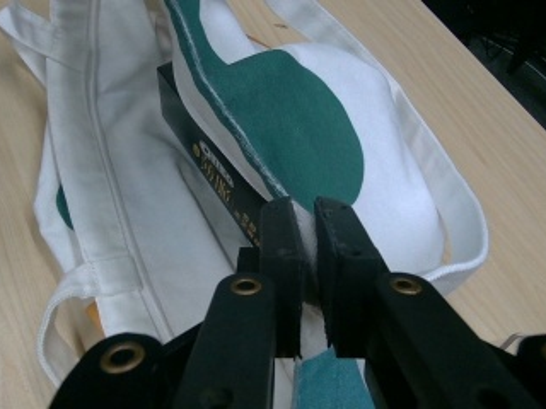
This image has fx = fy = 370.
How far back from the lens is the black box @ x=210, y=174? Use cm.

26.4 centimeters

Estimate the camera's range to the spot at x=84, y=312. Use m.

0.228 meters

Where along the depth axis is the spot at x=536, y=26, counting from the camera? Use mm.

1376 millimeters

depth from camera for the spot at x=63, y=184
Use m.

0.235 meters

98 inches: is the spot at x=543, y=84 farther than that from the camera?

no

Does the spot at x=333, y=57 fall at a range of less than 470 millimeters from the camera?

yes

